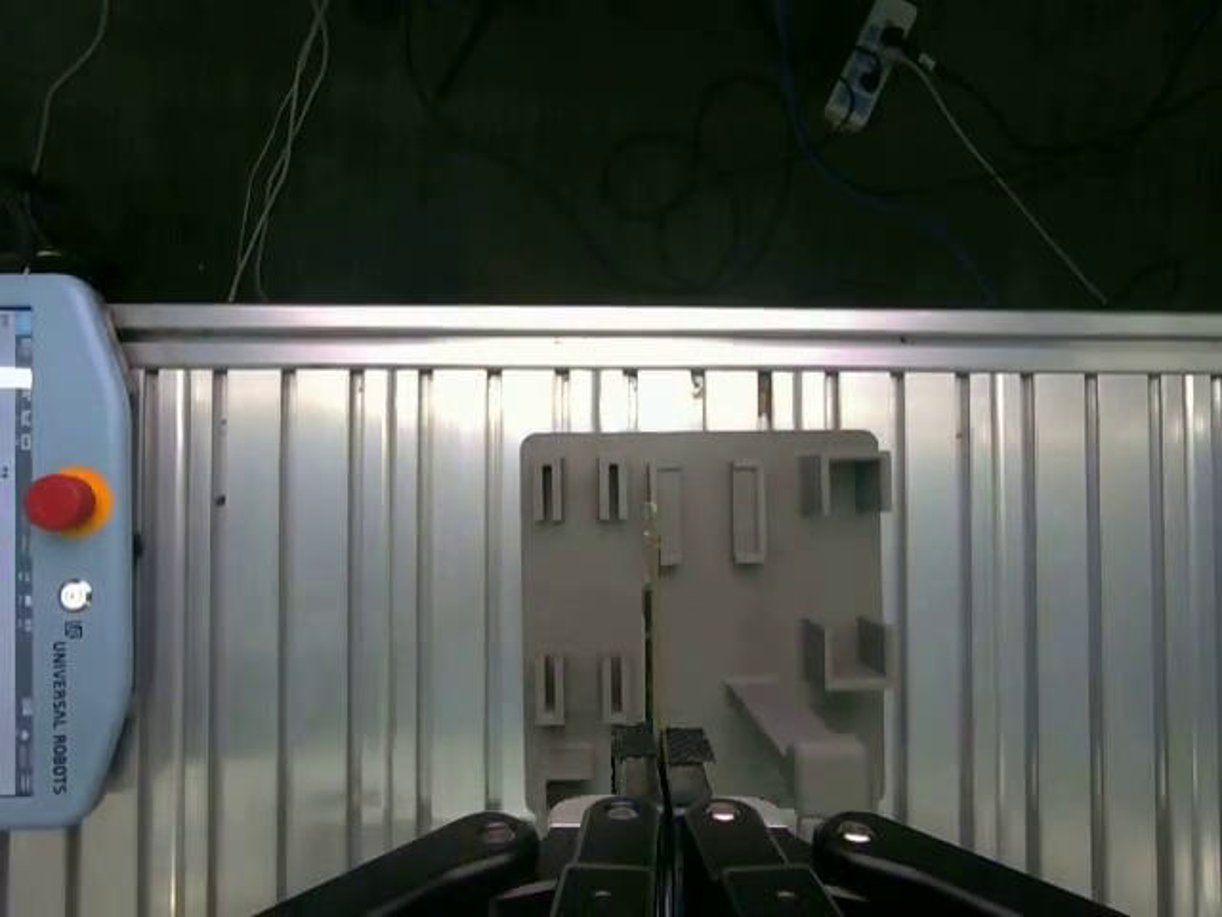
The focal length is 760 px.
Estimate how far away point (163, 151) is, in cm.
127.6
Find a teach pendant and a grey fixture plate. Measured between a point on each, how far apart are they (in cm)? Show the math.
Teach pendant: at (58, 575), depth ≈ 39.7 cm
Grey fixture plate: at (764, 575), depth ≈ 43.5 cm
Offset in the image plane ≈ 38.2 cm
Depth offset = 43.5 - 39.7 = 3.8 cm
Total distance = √(offset in the image plane² + depth offset²) = √(38.2² + 3.8²) = 38.4 cm
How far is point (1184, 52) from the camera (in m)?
1.324
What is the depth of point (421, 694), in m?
0.436
